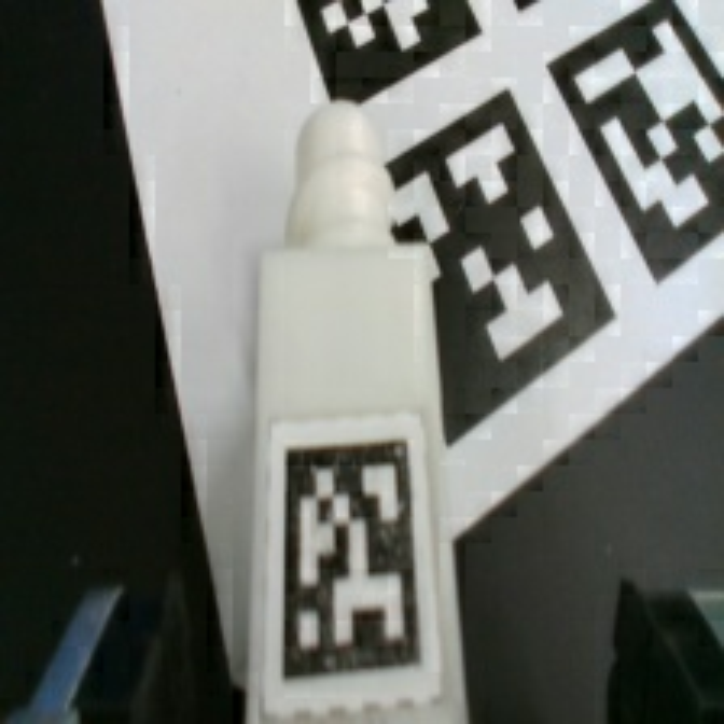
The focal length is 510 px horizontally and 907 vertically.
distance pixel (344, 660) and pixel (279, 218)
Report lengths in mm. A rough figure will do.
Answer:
77
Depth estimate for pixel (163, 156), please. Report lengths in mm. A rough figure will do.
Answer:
137
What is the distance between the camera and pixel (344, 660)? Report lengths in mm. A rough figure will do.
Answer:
73
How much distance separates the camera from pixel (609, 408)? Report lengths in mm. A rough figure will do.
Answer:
119
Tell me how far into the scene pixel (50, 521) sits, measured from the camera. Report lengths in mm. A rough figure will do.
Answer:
107
